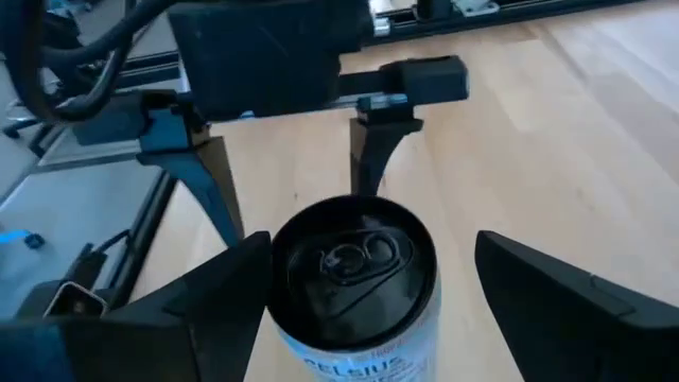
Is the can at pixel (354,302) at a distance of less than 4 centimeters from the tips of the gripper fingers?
yep

